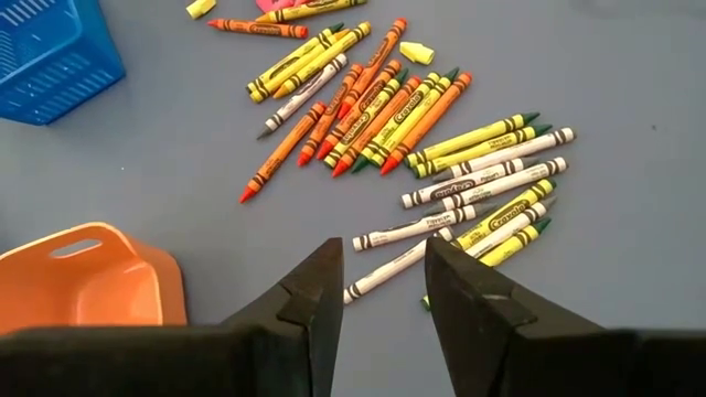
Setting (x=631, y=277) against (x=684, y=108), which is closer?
(x=631, y=277)

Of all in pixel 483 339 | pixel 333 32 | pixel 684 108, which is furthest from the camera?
pixel 333 32

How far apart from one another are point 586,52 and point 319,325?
0.267 metres

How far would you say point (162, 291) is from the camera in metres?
0.210

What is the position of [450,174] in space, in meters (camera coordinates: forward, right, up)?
(0.230, 0.062, 0.014)

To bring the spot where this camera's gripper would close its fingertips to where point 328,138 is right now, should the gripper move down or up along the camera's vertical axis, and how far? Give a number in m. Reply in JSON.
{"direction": "up", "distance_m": 0.059}

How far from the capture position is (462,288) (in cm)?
7.8

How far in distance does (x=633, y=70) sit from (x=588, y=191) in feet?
0.295

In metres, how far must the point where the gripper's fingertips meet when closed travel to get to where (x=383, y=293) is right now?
0.119

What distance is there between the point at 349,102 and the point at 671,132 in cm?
20.1

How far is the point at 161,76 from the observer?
307 mm

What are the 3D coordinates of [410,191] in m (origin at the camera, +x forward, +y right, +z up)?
(0.236, 0.037, 0.004)

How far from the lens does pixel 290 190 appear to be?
25.3cm

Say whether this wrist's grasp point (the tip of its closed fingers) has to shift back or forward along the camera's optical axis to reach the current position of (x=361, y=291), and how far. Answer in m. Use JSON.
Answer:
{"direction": "forward", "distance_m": 0.111}

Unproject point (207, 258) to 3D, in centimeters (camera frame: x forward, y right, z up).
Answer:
(25.0, -10.1, -4.3)

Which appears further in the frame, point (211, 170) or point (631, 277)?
point (211, 170)

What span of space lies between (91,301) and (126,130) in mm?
137

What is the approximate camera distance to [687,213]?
0.661ft

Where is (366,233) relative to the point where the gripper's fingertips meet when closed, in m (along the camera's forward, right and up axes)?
(0.124, -0.002, -0.005)

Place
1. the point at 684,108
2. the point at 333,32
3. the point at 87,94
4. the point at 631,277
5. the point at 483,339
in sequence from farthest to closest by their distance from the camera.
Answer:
the point at 87,94
the point at 333,32
the point at 684,108
the point at 631,277
the point at 483,339

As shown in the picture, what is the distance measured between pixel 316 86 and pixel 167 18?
174 mm

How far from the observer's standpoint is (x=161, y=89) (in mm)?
302

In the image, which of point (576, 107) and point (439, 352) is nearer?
point (439, 352)

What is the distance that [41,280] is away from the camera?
22.9cm

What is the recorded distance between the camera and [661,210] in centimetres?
20.4

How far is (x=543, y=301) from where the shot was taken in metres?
0.067
